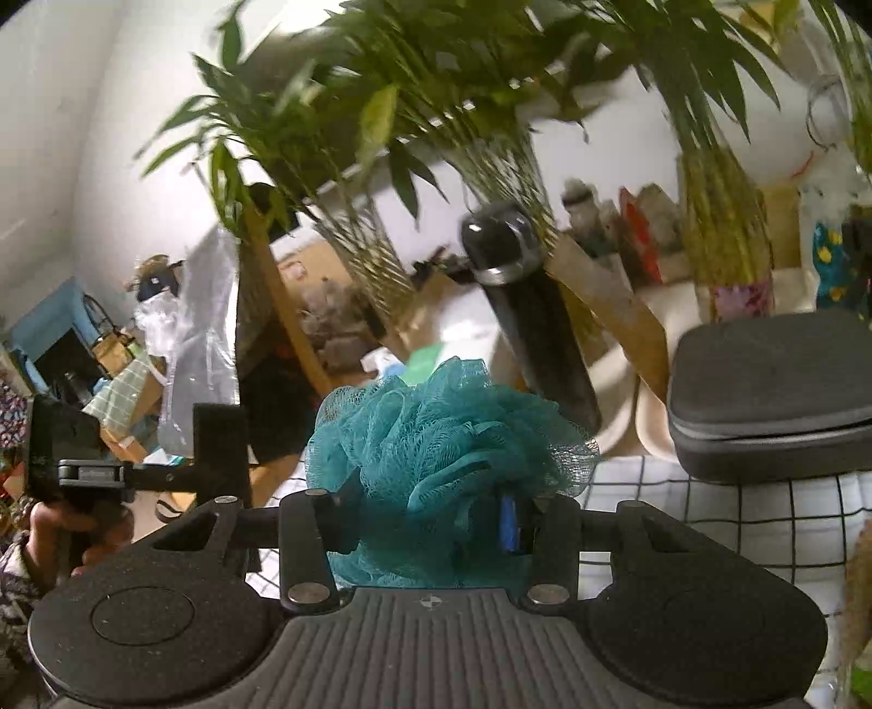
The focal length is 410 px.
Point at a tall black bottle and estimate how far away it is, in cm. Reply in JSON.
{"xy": [534, 332], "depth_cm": 33.4}
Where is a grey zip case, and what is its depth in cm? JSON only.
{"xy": [774, 398], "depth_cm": 20.9}
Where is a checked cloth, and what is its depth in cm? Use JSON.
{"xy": [709, 524], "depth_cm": 24.4}
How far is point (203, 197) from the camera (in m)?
1.462
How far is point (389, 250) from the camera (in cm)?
58.6
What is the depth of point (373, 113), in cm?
31.0
